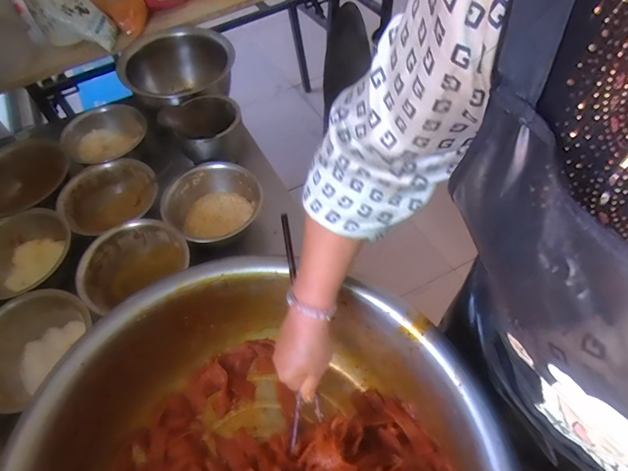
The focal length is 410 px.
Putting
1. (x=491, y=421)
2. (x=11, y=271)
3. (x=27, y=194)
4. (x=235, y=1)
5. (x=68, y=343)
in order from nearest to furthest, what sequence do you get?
1. (x=491, y=421)
2. (x=68, y=343)
3. (x=11, y=271)
4. (x=27, y=194)
5. (x=235, y=1)

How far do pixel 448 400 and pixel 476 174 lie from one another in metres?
0.356

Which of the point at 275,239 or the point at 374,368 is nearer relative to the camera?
the point at 374,368

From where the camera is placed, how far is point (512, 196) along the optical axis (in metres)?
0.236

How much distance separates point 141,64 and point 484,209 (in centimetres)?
98.0

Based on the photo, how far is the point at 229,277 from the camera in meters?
0.586

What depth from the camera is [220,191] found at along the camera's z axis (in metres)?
0.843

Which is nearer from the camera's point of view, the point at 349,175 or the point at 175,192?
the point at 349,175

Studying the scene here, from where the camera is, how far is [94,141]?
95.5 cm

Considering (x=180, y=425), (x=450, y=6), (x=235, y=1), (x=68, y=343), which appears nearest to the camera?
(x=450, y=6)

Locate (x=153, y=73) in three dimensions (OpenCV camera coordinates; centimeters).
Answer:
(-41.5, -41.6, 101.5)

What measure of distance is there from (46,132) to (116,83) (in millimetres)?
361

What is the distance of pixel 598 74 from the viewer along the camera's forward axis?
0.182 m

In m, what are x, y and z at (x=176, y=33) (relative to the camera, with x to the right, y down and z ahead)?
(-0.358, -0.524, 1.029)

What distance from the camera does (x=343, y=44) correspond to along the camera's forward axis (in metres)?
1.553

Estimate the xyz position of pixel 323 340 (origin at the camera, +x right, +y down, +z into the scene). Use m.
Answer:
(0.010, 0.126, 0.489)

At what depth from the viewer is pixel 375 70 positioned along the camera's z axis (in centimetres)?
33.7

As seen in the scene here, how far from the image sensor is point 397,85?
1.035 ft

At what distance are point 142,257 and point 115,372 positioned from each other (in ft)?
0.765

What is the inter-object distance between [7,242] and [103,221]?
18.2 cm

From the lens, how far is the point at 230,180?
82.9cm

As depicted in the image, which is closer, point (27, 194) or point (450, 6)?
point (450, 6)

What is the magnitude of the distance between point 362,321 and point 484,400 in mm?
184
